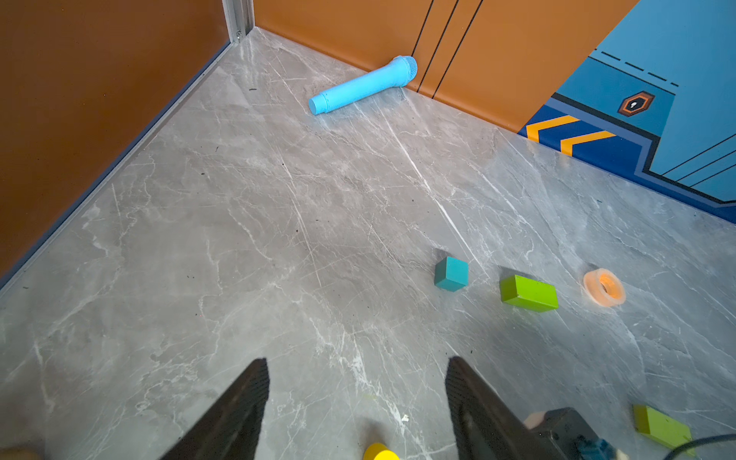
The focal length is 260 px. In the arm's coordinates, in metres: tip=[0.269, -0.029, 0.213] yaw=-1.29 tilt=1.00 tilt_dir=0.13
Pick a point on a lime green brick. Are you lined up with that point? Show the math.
Lime green brick: at (525, 293)
Where the gripper would land if lowered straight down: (309, 379)
Offset right in the image ≈ 0.265 m
Offset up in the image ≈ 0.090 m
Image right, in the arm's axes = (cos(yaw), sin(yaw)) = (cos(-1.29), sin(-1.29)) = (0.277, -0.961)
Image up, in the arm's axes = (-sin(yaw), cos(yaw)) = (0.961, 0.277)
Move = offset right · image right + offset up · image up = 0.265 · (0.277, -0.961) + 0.090 · (0.961, 0.277) = (0.160, -0.230) m
New position = tip + move = (0.269, -0.029) + (0.160, -0.230) = (0.429, -0.259) m
Distance to move = √(0.160² + (-0.230)²) = 0.280 m
Lined up (within 0.02 m)? 0.280 ≥ 0.02, so no
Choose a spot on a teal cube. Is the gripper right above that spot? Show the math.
Teal cube: at (450, 270)
Where the gripper would land if lowered straight down: (309, 379)
Offset right in the image ≈ 0.163 m
Offset up in the image ≈ 0.110 m
Image right, in the arm's axes = (cos(yaw), sin(yaw)) = (cos(-1.29), sin(-1.29)) = (0.277, -0.961)
Image up, in the arm's axes = (-sin(yaw), cos(yaw)) = (0.961, 0.277)
Move = offset right · image right + offset up · image up = 0.163 · (0.277, -0.961) + 0.110 · (0.961, 0.277) = (0.151, -0.126) m
New position = tip + move = (0.269, -0.029) + (0.151, -0.126) = (0.420, -0.155) m
Distance to move = √(0.151² + (-0.126)²) = 0.197 m
Lined up (within 0.02 m)? 0.197 ≥ 0.02, so no
